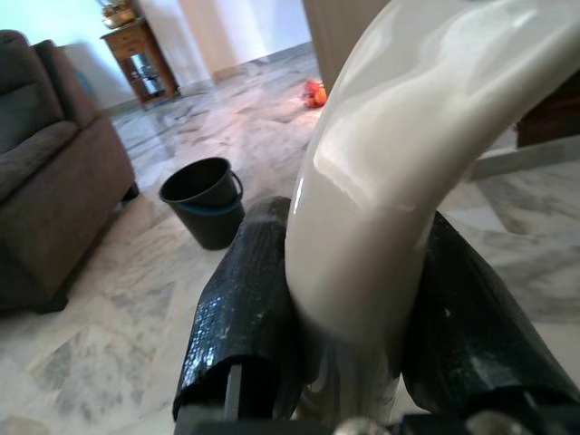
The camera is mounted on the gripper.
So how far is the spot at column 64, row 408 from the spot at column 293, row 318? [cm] 129.1
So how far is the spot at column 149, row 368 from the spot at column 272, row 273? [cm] 116.1
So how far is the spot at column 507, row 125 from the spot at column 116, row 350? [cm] 131.1
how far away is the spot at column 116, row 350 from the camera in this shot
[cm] 114.8
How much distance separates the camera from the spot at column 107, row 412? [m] 0.990
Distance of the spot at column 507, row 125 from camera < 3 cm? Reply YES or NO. NO
